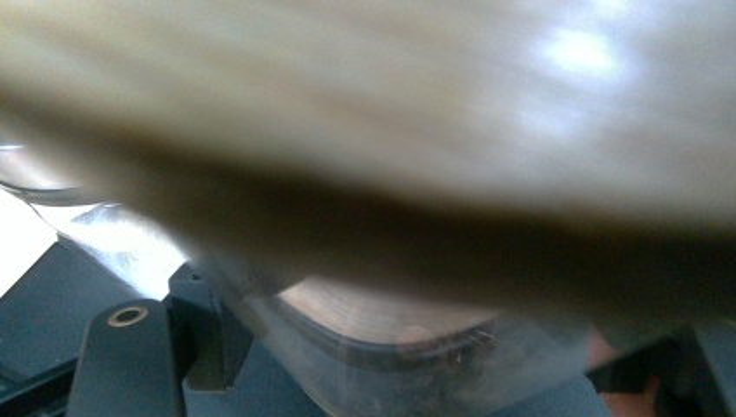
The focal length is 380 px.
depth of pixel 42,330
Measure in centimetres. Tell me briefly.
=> About 15.9cm.
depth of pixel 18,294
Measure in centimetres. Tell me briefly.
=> About 16.9cm.
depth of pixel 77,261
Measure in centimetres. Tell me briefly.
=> About 17.8cm.
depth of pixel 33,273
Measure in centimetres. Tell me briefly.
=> About 17.4cm.
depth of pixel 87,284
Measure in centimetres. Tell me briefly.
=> About 17.1cm.
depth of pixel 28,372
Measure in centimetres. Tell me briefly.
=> About 14.3cm.
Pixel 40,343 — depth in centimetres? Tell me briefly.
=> 15.6cm from the camera.
